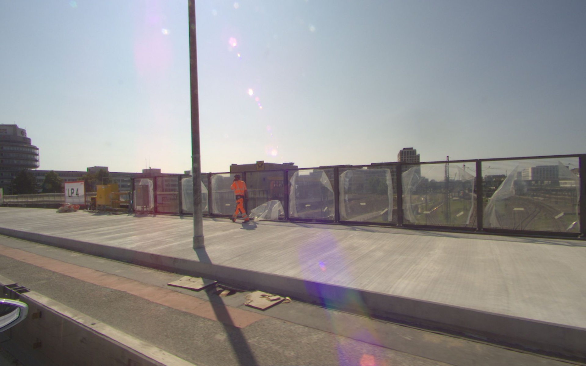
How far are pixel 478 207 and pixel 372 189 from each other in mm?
2825

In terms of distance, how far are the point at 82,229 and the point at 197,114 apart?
6.63 m

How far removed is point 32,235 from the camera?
10.1 metres

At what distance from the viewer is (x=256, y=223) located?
10334 mm

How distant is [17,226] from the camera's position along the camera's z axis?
1174 cm

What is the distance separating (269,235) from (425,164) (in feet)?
15.6

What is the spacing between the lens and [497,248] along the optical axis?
5.98 meters

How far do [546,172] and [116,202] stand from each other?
19158mm

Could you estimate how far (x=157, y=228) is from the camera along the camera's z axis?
9791 millimetres

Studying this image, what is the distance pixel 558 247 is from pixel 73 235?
12.3 m

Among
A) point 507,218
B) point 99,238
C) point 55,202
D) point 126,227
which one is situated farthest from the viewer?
point 55,202

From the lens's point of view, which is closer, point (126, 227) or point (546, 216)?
point (546, 216)

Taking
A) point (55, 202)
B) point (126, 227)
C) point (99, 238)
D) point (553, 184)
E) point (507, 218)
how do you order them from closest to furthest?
point (553, 184)
point (507, 218)
point (99, 238)
point (126, 227)
point (55, 202)

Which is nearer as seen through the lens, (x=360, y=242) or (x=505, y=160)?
(x=360, y=242)

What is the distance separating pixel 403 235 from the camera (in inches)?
300

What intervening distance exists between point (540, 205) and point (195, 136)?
8.22m

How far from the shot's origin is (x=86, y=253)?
7.70 metres

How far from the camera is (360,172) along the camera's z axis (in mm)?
9438

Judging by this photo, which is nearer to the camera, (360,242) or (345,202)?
(360,242)

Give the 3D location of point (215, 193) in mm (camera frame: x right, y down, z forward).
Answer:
(-3371, 200, 12922)

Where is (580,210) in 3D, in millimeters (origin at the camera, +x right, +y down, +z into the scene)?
(6424, 478, 6694)

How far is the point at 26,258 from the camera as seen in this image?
23.7 ft

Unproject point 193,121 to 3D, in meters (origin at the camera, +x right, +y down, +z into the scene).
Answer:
(-2.25, -1.45, 6.73)
